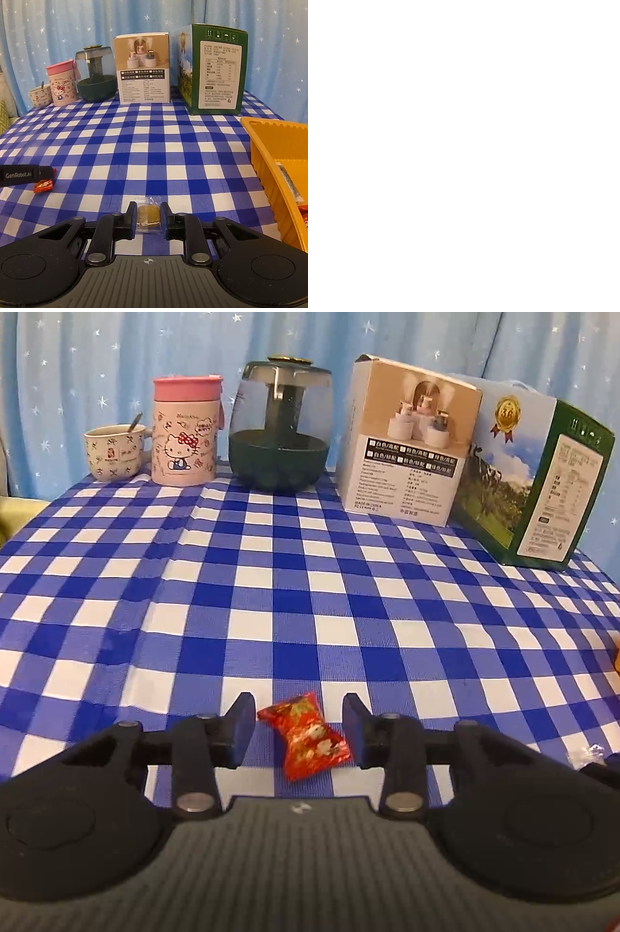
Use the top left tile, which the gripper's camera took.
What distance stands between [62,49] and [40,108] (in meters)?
0.421

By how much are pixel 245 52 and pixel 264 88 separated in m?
0.402

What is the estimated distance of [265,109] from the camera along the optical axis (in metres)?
0.419

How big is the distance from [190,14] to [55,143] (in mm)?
597

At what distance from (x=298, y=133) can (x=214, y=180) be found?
188mm

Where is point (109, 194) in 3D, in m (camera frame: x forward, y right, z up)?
(0.217, -0.057, -0.051)

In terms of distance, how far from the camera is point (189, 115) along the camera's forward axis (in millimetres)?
380

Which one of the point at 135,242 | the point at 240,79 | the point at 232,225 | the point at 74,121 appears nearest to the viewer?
the point at 232,225

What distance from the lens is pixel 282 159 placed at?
0.836 feet

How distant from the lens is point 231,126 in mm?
341

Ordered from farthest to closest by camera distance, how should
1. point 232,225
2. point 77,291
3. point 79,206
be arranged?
point 79,206 → point 232,225 → point 77,291

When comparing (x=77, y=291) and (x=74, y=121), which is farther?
(x=74, y=121)

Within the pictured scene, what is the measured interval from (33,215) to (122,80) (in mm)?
363

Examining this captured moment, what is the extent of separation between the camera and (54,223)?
0.594ft

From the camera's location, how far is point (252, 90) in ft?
2.029

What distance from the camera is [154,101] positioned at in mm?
445

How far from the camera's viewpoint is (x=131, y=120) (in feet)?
1.214

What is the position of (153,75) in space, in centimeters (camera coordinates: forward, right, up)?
(40.5, 0.0, 19.1)

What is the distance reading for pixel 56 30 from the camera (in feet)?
2.022

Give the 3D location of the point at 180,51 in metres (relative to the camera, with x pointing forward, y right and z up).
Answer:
(0.375, 0.066, 0.249)

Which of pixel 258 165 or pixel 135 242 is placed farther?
pixel 258 165

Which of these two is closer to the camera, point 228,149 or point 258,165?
point 258,165

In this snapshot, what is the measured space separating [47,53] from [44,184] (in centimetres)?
84.3
